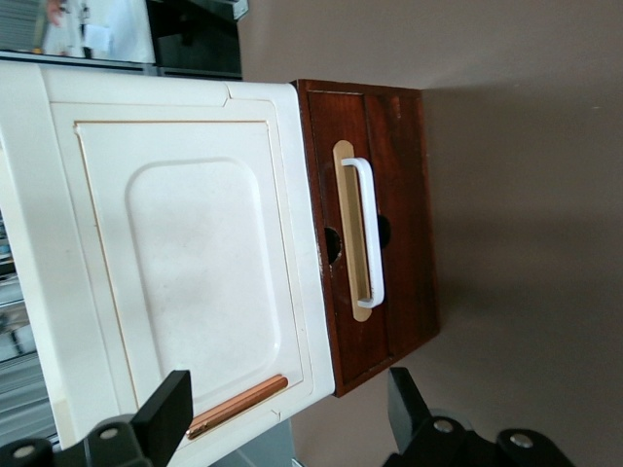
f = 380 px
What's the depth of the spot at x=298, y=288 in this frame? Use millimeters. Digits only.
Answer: 387
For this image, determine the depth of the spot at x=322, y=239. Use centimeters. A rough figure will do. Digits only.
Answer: 40
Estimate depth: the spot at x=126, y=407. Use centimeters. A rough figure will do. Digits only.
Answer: 29
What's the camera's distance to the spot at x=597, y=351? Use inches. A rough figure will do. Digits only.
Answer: 16
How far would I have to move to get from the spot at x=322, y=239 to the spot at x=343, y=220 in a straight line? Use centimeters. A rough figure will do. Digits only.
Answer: 3
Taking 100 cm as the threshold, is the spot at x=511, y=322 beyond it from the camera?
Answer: No
